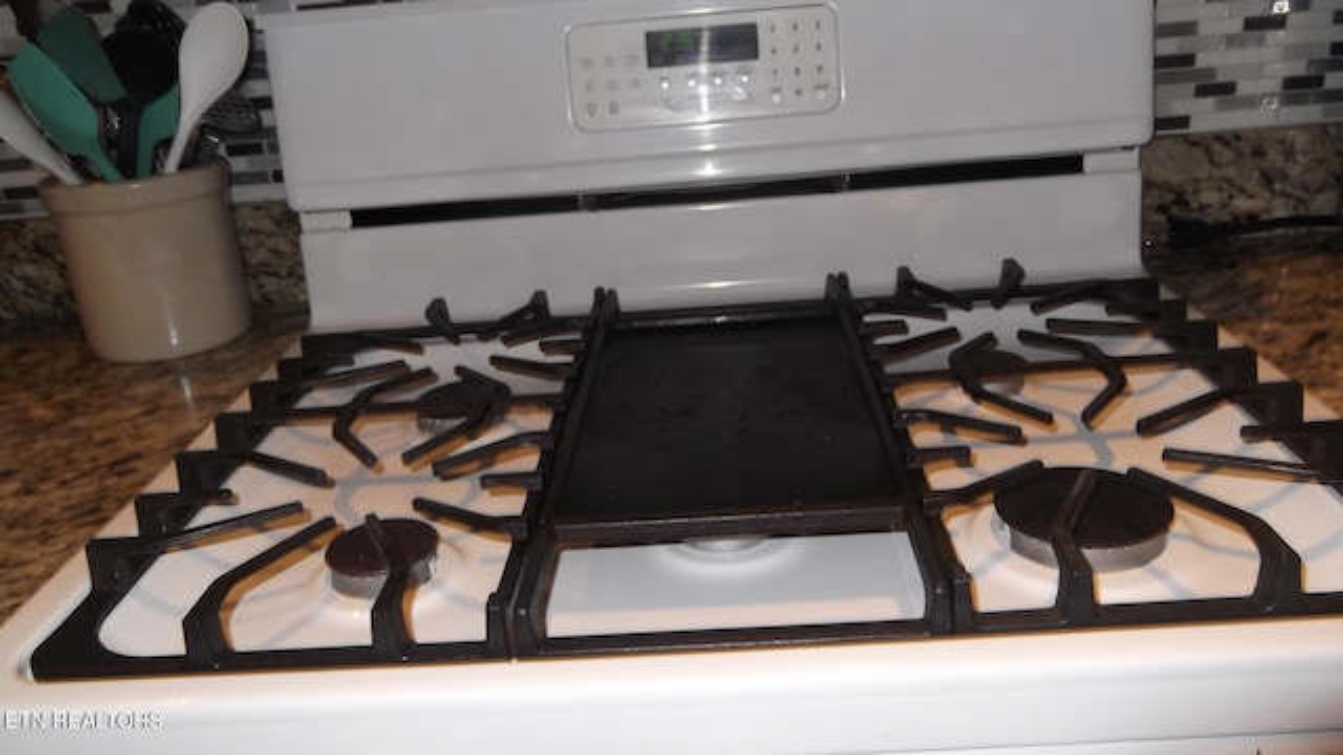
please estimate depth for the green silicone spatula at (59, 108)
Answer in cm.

The green silicone spatula at (59, 108) is at a depth of 141 centimetres.

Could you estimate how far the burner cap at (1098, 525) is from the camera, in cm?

The depth of the burner cap at (1098, 525) is 100 centimetres.

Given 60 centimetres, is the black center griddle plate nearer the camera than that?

No.

